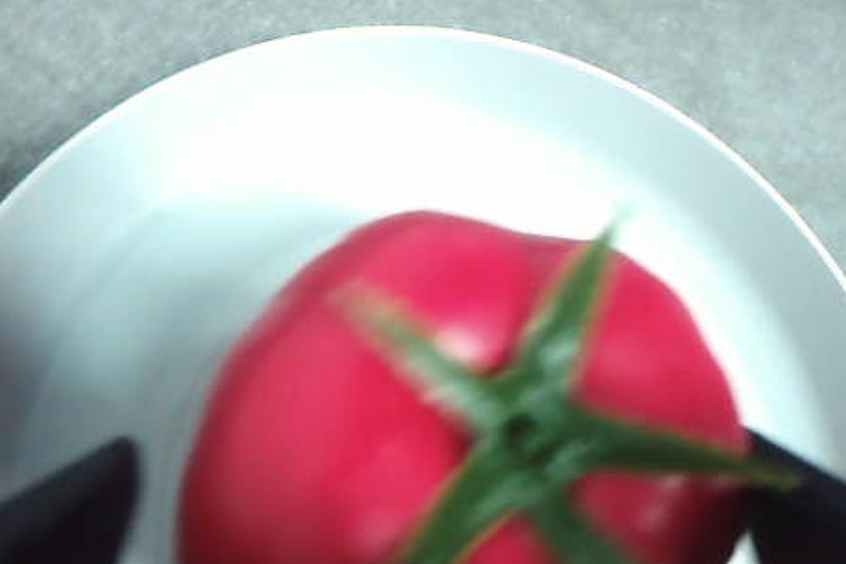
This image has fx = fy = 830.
- Given that the tomato at [461, 456] won't move, must the plate at [297, 124] go left or right to reach it?
A) left
B) right
- B)
- If the plate at [297, 124] were slid to the tomato at [461, 456], which way would it move in the image, down or up?
A) up
B) down
- B)
- To reach where the tomato at [461, 456] sits, must the plate at [297, 124] move closer to the camera or farther from the camera?
A) farther
B) closer
- B)
